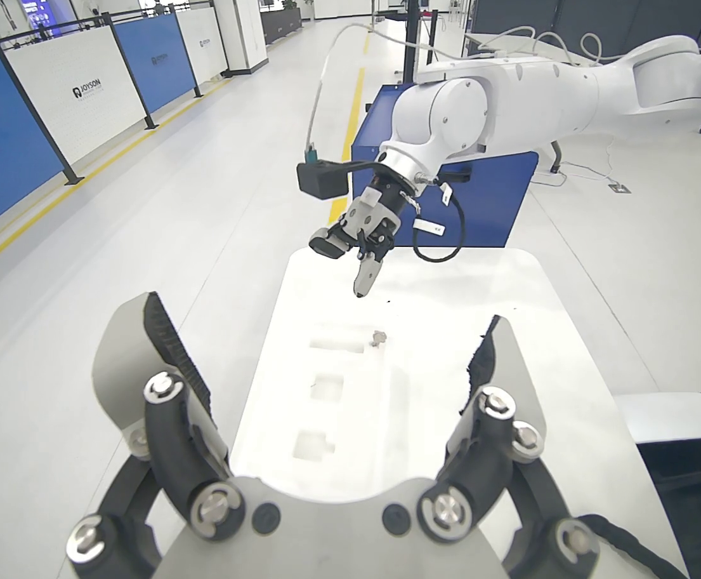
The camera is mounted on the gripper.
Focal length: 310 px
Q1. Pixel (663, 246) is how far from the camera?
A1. approx. 1.78 metres

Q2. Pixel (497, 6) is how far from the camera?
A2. approx. 3.19 metres

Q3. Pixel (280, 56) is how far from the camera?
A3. approx. 6.01 metres

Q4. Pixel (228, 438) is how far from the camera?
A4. approx. 1.02 metres

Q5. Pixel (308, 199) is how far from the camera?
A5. approx. 2.20 metres

